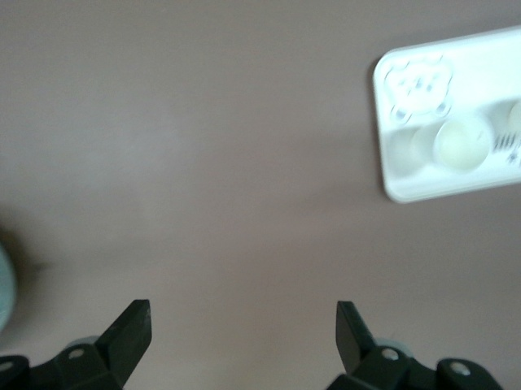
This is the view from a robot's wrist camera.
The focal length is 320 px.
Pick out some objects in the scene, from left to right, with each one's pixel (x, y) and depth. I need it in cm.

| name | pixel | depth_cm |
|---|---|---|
| white plastic tray | [417, 87] | 46.4 |
| white round cup | [461, 143] | 43.6 |

